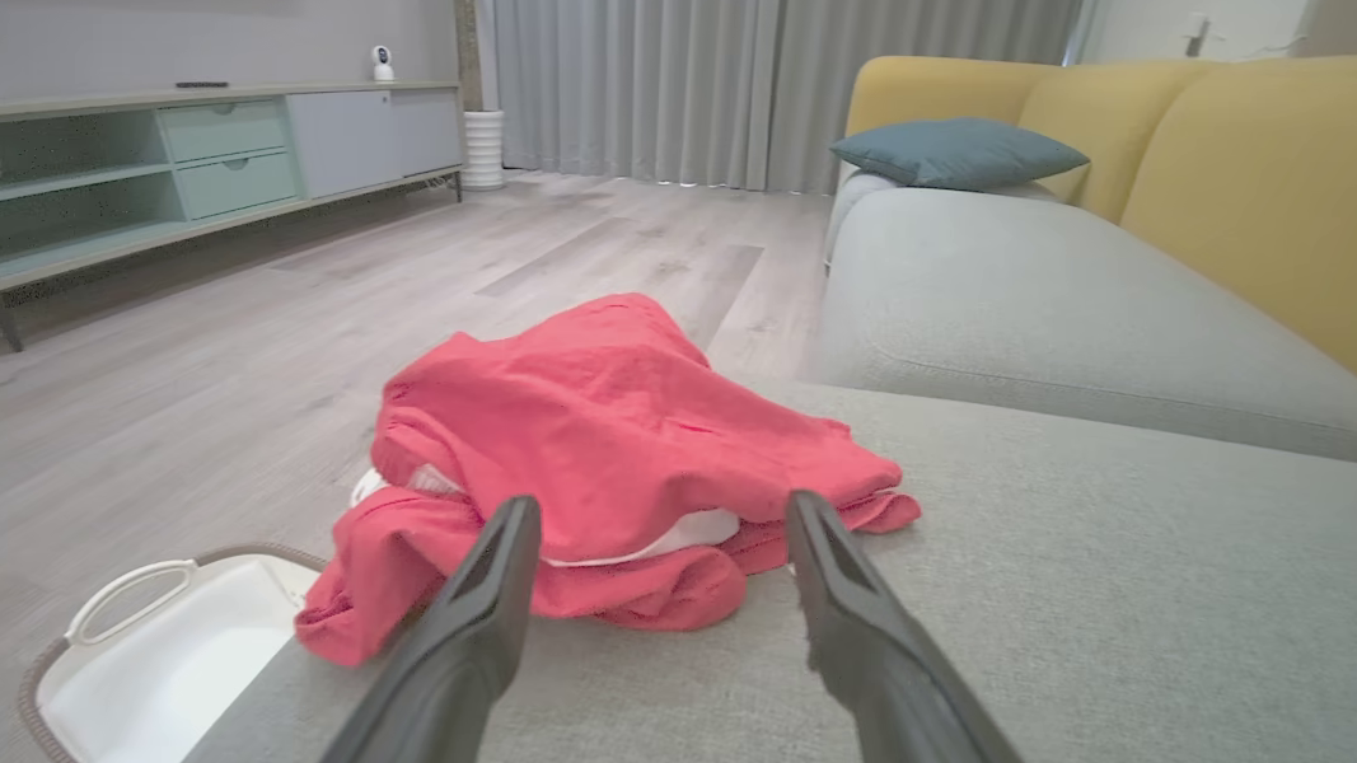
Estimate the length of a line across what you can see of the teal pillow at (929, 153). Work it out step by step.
Actual span ~ 61.6 cm
Opposite edges: (837, 153), (1082, 153)
Span in the image = 1082 - 837 = 245 px
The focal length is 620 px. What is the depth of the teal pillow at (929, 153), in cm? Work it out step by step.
Depth = focal length * actual span / span in the image = 620 * 61.6 / 245 = 155.9 cm
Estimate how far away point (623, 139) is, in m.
3.636
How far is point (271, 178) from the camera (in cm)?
192.2
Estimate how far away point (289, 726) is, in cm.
23.7
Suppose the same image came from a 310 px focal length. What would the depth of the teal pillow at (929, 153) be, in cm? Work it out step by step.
Depth = focal length * actual span / span in the image = 310 * 61.6 / 245 = 77.9 cm
